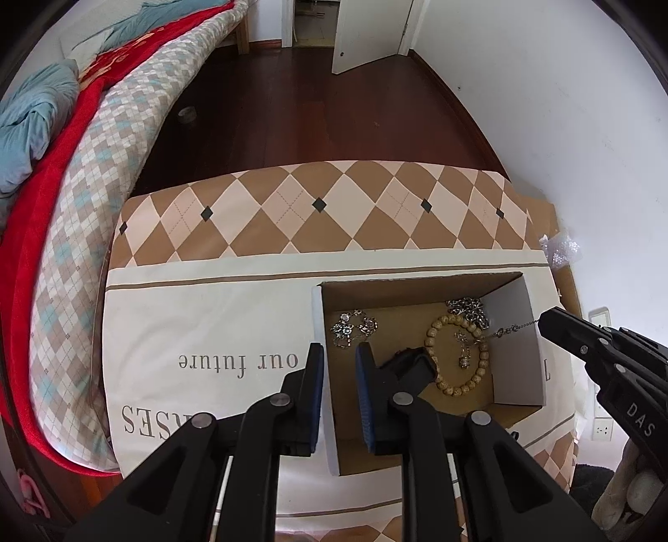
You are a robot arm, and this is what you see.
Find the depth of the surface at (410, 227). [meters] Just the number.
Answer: 0.258
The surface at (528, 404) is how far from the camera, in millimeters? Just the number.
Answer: 157
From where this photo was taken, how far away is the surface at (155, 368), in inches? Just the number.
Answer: 7.3
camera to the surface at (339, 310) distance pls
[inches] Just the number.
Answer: 8.6
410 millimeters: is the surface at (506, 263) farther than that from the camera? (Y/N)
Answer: N
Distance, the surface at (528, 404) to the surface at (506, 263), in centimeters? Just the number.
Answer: 17.0
